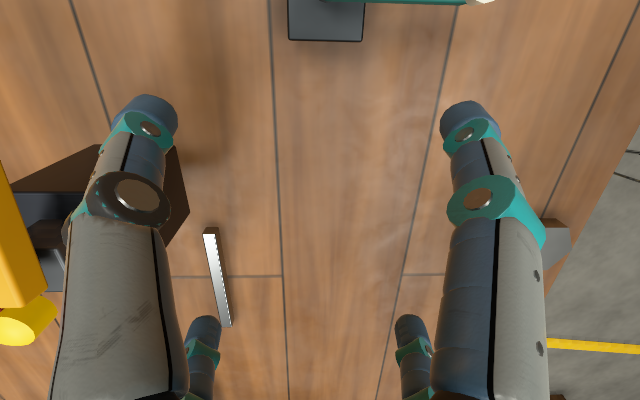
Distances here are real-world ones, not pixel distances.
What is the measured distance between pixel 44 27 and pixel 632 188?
1.985 meters

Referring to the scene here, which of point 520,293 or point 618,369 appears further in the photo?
point 618,369

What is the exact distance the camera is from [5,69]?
224mm

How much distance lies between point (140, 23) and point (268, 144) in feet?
0.416

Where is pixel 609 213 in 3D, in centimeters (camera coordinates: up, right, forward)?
(-6.5, 139.3, 139.1)

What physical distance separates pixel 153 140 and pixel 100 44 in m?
0.212

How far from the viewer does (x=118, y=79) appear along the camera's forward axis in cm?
23.0

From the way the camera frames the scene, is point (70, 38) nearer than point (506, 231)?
No

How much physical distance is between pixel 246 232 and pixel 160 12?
199mm

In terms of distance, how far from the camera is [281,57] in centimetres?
22.8

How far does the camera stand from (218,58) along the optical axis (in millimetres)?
226

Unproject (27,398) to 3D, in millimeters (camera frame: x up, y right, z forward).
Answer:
(-295, -435, 430)

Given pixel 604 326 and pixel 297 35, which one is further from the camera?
pixel 604 326

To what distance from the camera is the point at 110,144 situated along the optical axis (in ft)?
0.229

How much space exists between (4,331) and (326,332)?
306 millimetres

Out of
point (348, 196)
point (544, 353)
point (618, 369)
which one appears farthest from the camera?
point (618, 369)

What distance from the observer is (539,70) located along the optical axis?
240 mm

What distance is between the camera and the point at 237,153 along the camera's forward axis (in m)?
0.263

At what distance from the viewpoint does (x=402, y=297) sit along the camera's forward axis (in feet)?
1.182

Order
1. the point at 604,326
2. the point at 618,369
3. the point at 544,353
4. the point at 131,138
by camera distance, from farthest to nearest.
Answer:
the point at 618,369 → the point at 604,326 → the point at 131,138 → the point at 544,353

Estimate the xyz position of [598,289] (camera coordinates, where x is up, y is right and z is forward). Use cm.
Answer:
(-50.8, 157.9, 163.9)

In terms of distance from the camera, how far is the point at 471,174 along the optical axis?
0.069 metres

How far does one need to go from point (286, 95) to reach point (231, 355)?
35.6 cm
